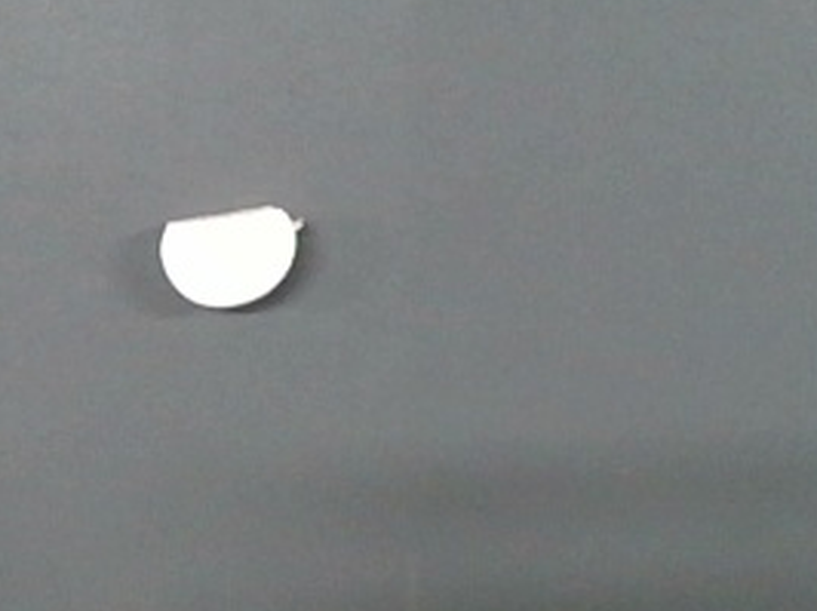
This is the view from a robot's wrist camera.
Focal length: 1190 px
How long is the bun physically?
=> 2.5 inches
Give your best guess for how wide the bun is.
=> 1.8 inches
